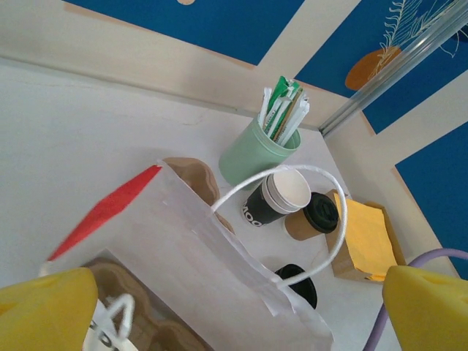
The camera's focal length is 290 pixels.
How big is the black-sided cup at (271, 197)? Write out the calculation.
True size ≈ 14.0 cm
Opposite edges: (242, 211), (306, 182)
Size in the image = √((306 − 242)² + (211 − 182)²) = 70 px
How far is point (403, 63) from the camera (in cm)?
80.4
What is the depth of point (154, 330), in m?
0.372
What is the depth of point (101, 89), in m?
0.585
